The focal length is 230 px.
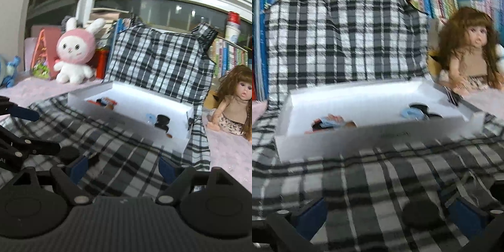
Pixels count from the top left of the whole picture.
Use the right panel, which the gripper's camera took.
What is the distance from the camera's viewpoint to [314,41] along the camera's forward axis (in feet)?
1.543

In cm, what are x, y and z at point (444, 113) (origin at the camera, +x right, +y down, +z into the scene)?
(11.8, -2.4, 39.8)

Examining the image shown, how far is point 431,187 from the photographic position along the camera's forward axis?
22.5 centimetres

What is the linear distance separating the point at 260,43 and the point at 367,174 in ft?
1.438

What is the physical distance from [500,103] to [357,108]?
32.2cm

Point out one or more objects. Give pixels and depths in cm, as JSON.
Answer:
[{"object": "black round disc", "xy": [421, 212], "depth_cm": 18.9}, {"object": "doll", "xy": [469, 53], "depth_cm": 54.1}, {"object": "white tray", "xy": [379, 135], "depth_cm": 29.1}, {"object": "upright plaid bag", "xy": [343, 37], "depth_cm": 50.4}, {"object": "plaid cloth", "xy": [368, 184], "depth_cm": 23.1}]

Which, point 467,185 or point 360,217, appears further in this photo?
point 467,185

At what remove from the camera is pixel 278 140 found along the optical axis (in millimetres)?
258

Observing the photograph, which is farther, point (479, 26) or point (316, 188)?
point (479, 26)

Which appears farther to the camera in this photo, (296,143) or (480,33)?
(480,33)

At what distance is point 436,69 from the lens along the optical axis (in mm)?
621

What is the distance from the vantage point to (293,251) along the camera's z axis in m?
0.062

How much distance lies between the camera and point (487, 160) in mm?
269

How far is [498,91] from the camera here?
55.1 centimetres

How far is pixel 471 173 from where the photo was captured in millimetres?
238

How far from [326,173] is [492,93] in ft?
1.551

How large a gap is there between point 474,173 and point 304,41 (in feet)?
1.407

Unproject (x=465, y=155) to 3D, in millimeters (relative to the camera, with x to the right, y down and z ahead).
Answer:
(110, 36, 273)
